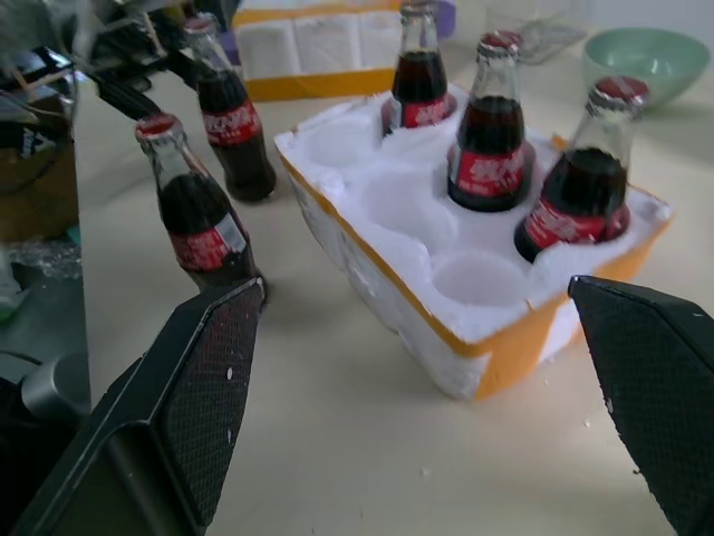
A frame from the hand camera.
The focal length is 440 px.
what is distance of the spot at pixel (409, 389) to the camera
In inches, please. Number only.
12
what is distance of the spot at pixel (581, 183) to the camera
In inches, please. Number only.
10
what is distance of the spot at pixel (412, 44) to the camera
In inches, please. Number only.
14
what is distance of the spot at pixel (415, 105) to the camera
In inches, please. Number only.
14
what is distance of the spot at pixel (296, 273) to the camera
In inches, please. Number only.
15
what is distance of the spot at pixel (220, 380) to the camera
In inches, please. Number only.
3
